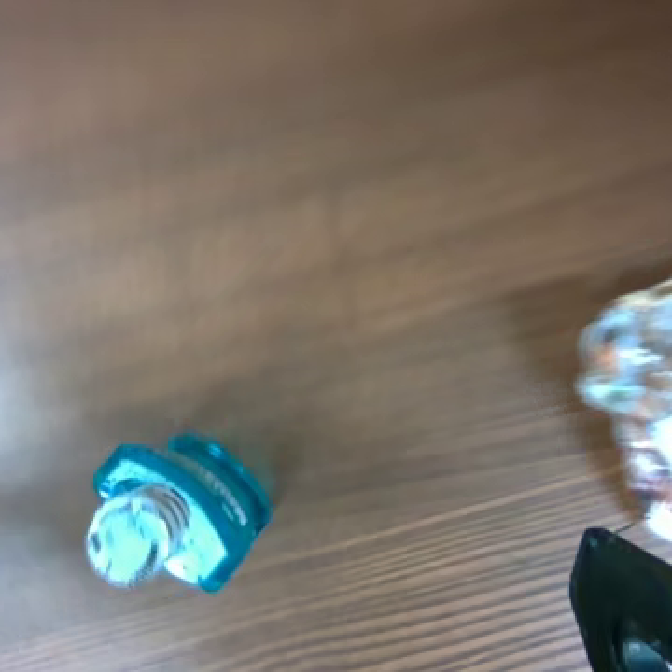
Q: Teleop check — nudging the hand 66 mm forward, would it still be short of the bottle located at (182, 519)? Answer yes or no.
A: yes
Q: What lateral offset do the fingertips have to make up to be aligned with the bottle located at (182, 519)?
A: 40 mm left to line up with the bottle located at (182, 519).
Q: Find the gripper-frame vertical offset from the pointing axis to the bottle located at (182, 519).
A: For the arm to point straight at the bottle located at (182, 519), its up/down shift in the end effector's frame is 96 mm down.
